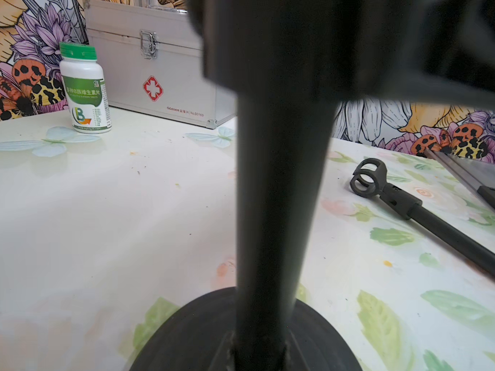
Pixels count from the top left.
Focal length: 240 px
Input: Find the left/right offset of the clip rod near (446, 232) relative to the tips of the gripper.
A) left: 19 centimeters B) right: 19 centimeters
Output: B
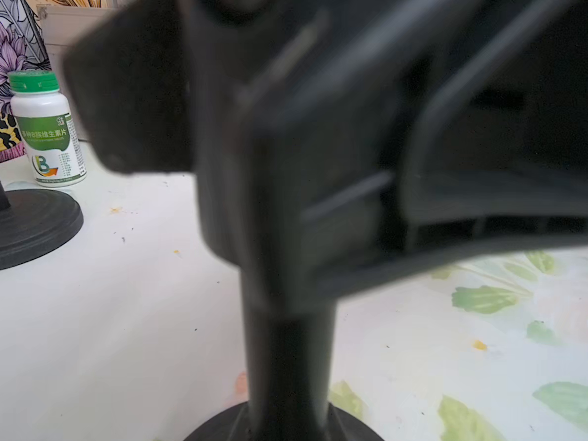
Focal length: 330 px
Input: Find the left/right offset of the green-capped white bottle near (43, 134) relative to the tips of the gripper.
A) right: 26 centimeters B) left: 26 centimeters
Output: B
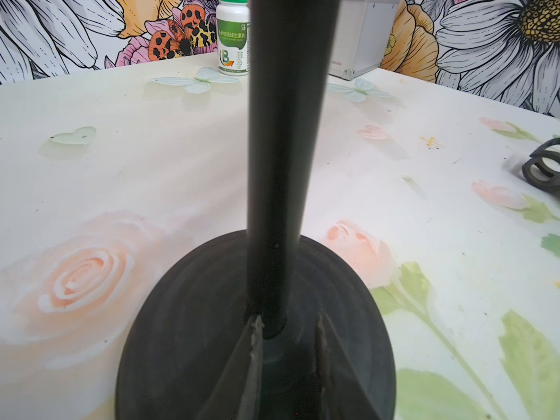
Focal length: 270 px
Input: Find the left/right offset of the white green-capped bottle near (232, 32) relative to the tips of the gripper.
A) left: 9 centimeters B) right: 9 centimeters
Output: A
